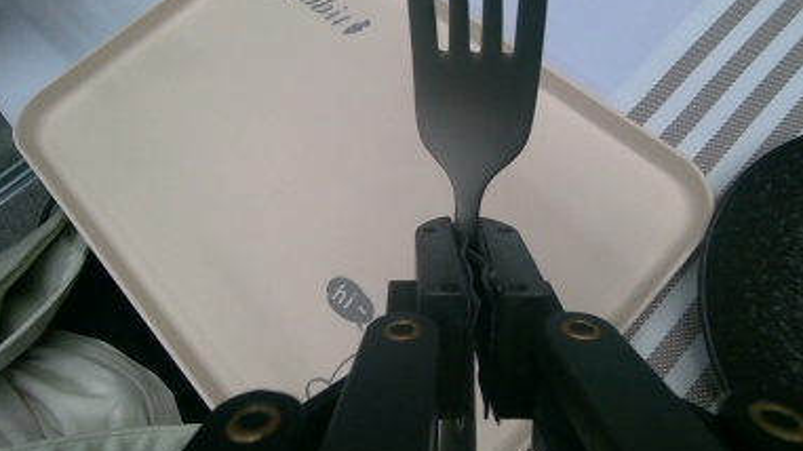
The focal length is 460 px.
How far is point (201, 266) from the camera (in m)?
0.270
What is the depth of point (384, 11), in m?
0.325
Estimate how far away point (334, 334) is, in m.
0.248
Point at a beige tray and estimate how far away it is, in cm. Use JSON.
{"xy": [220, 146], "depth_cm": 29.8}
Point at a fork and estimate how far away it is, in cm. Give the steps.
Location: (475, 85)
Endpoints: (416, 108), (534, 108)
Apparent size = 534 − 416 = 118 px
Real size ≈ 2.5 cm
Depth = focal length × real size / apparent size = 460 × 2.5 / 118 = 9.7 cm
